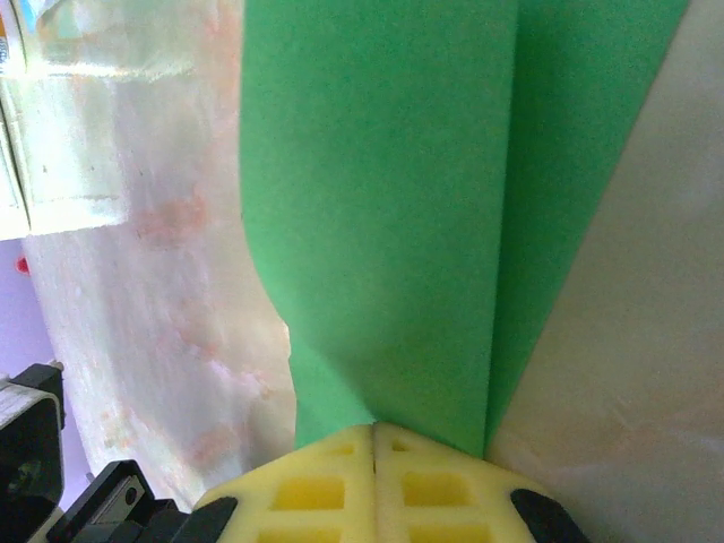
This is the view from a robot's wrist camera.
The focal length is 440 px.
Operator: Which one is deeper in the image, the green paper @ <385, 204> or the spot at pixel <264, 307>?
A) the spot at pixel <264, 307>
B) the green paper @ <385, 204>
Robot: A
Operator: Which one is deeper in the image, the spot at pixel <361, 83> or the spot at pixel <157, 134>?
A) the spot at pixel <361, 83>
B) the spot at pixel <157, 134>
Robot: B
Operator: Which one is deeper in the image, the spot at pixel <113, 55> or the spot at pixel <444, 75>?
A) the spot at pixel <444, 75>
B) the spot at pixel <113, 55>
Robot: B
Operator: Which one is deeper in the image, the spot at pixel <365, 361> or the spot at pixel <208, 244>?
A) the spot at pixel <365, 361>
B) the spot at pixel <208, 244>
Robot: B
